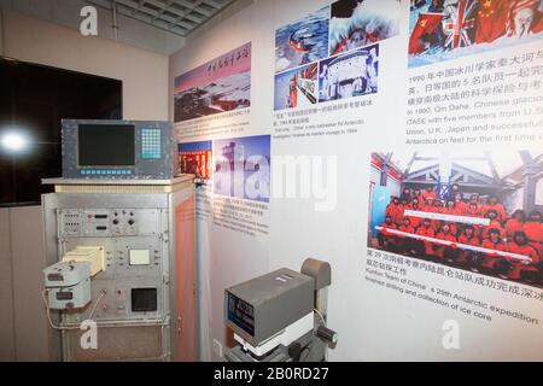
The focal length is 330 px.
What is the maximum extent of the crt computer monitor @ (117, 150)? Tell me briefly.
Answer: Estimated 1.5 feet.
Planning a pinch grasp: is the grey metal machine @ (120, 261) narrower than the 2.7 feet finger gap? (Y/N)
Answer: Y
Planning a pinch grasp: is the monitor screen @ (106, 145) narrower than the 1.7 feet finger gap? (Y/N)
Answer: Y
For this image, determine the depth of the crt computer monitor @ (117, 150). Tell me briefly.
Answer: I'd say 4.6 feet.
